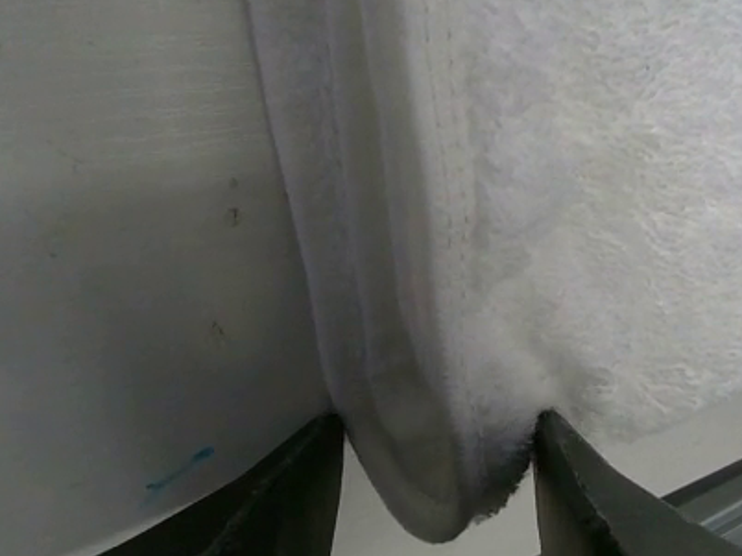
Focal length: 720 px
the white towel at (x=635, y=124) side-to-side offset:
right: 1.5in
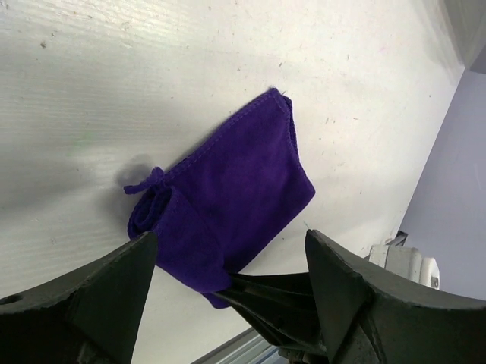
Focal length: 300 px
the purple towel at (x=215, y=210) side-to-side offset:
left: 0.7in
